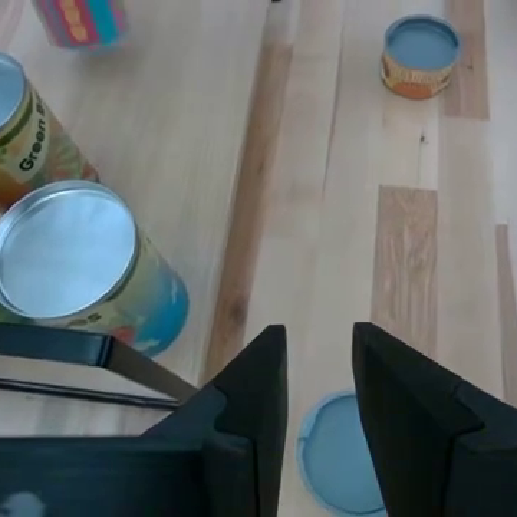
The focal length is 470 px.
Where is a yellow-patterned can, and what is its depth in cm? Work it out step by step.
Location: (422, 38)
Endpoints: (383, 50), (455, 63)
Size in the image = √((455 − 383)² + (63 − 50)²) = 73 px
Real size ≈ 6.0 cm
Depth = focal length × real size ÷ size in the image = 470 × 6.0 ÷ 73 = 38.6 cm
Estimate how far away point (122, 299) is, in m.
0.211
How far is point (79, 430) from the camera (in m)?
0.314
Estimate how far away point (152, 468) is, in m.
0.036
